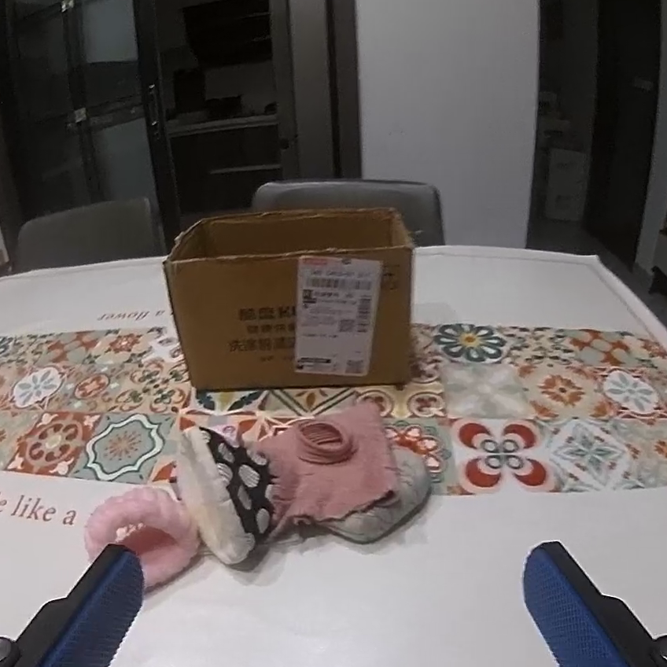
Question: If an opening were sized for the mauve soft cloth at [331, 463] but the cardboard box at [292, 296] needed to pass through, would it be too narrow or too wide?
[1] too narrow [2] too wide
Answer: 1

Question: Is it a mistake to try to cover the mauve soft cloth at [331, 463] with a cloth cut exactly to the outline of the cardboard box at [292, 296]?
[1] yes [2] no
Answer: 2

